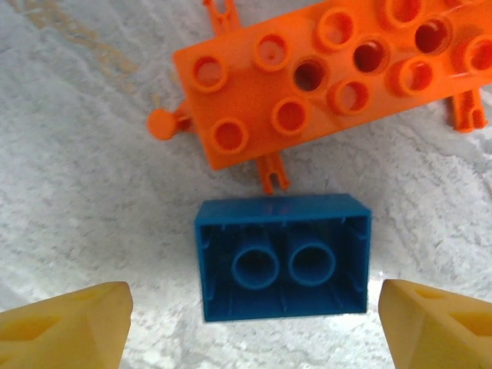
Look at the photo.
Query: Should the hand be moved left or right to match up with the flat orange lego plate at (330, 73)?
A: right B: left
Result: A
Query: what is distance of the flat orange lego plate at (330, 73) to the camera
A: 0.08 m B: 0.04 m
Result: A
Query: Figure out if the end effector must move up or down in its own image frame to point at the flat orange lego plate at (330, 73).
A: up B: down
Result: A
